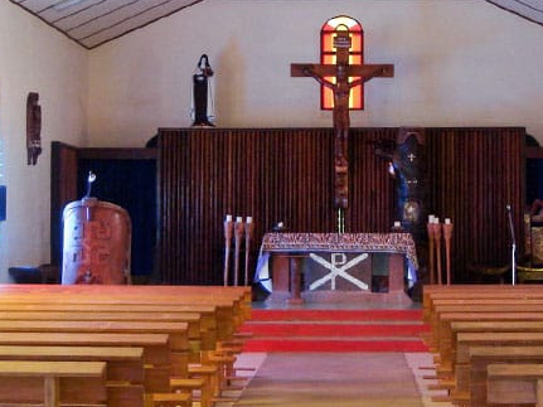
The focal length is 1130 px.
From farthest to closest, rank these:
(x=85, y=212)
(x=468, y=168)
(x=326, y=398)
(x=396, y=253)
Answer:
(x=468, y=168)
(x=396, y=253)
(x=85, y=212)
(x=326, y=398)

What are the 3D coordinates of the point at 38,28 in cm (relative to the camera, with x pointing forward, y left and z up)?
(1514, 311, 234)

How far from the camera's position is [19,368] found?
395 cm

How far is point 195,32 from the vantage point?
17.8 meters

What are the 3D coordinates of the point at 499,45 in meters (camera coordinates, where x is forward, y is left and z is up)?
(17.59, -3.60, 2.49)

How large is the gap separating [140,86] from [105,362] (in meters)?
13.9

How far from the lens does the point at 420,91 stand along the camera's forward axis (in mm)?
17674

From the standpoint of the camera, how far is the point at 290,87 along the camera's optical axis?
58.3 ft

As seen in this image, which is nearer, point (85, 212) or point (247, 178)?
point (85, 212)

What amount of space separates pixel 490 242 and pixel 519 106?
7.89 feet

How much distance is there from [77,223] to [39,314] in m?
4.71

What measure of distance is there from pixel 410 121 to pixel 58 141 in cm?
543

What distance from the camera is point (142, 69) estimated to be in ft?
58.9

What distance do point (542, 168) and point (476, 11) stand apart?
2.70 metres

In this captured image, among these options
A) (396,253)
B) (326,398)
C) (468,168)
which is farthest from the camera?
(468,168)

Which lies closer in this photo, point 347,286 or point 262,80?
point 347,286

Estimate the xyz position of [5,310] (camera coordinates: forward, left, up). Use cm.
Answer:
(682, 158, -64)

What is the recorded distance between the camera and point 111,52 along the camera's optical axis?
1806cm

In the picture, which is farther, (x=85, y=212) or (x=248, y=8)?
(x=248, y=8)

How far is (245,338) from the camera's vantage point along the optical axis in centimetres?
966

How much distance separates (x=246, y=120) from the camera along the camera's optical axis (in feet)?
58.3

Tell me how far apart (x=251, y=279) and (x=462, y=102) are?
4382mm

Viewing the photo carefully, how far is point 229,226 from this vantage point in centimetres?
1571
